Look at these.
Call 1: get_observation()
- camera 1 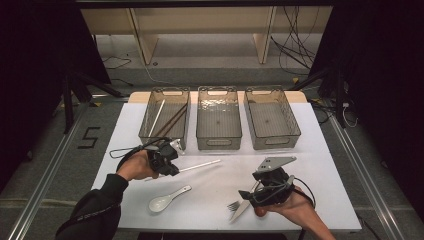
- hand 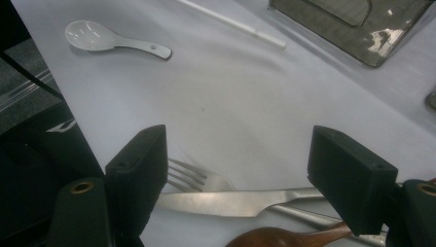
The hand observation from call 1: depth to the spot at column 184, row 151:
20.8 centimetres
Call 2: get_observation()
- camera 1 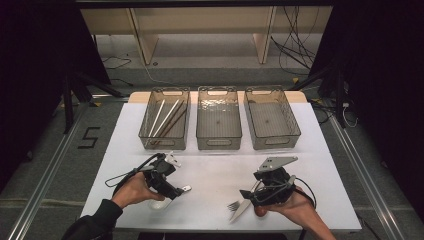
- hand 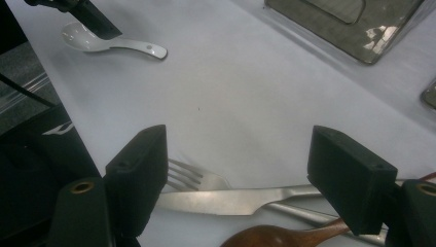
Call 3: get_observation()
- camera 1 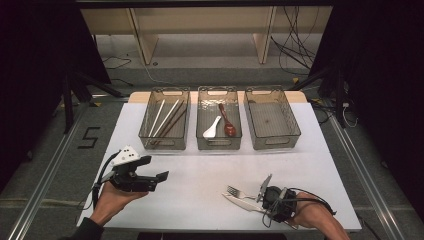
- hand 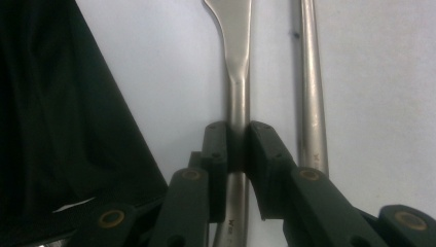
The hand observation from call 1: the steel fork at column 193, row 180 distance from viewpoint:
19.1 centimetres
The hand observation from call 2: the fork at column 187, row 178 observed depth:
19.1 centimetres
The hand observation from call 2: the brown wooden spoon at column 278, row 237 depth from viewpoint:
15.2 centimetres
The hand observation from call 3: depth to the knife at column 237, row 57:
9.4 centimetres
